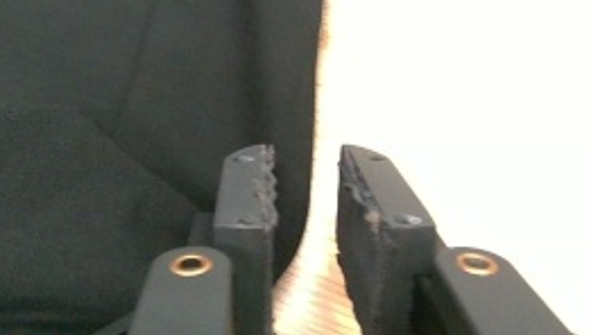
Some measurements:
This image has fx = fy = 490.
Looking through the camera, the spot at pixel [370, 28] is about 0.165m away.
From the lens, the spot at pixel [295, 46] is about 0.151m away.
From the viewpoint of this photo, the spot at pixel [469, 261] is 0.073m away.
The picture puts the spot at pixel [422, 225] at a depth of 0.073m.
The distance between the lens and the spot at pixel [220, 288] is 0.065m.
The straight-line distance between the spot at pixel [469, 261] and the spot at pixel [220, 288] is 0.036m.
